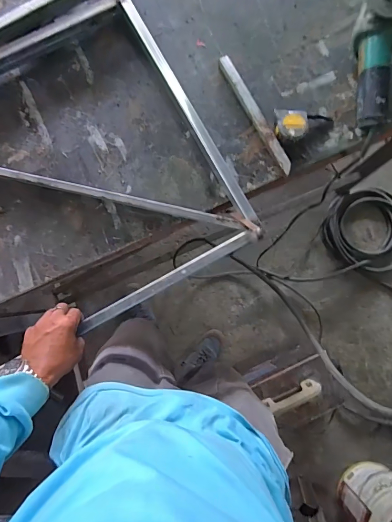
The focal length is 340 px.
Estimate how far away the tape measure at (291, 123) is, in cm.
67.9
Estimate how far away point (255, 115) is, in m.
0.679
